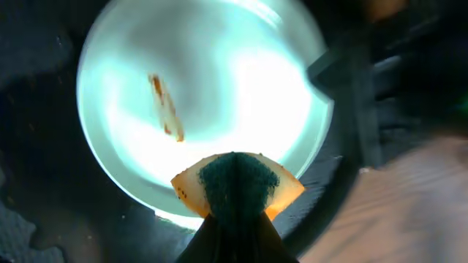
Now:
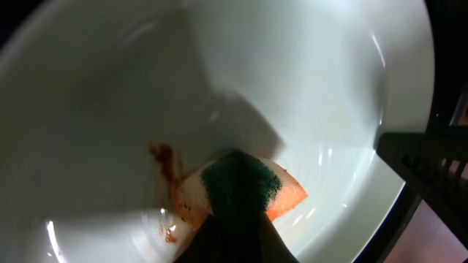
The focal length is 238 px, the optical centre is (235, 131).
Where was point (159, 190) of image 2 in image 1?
[153, 105]
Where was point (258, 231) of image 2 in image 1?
on the gripper
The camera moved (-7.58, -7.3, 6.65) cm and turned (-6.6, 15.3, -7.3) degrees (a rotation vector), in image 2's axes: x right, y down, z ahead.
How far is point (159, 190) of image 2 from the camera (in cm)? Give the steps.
Match in image 1: (153, 105)
Lens distortion: small
Corrected for the turn = (153, 105) rotated by (6.6, -15.3, 7.3) degrees = (76, 54)
Parallax in y = 54 − 190 = -136 px
Pixels from centre = 54 − 131 = -77 px
Depth = (focal length × move down − pixels from centre × move ahead) / parallax = (238 × (-7.3) − (-77) × 6.65) / (-136) = (-1737.4 − (-512.05)) / (-136) = -1225.35 / (-136) = 9.0 cm
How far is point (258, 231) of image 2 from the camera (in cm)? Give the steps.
Match in image 1: it moves with the camera, so can't triangulate
Depth by eye ≈ 7.5 cm
